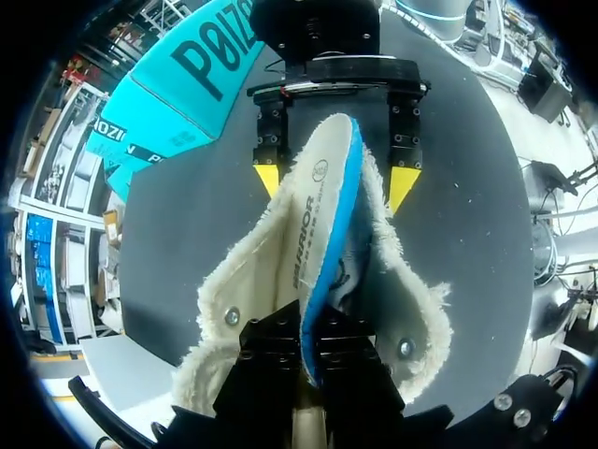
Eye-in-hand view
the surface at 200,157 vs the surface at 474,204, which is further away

surface at 200,157

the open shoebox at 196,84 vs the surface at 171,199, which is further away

surface at 171,199

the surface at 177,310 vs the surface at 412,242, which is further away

surface at 177,310

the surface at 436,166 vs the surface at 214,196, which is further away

surface at 214,196

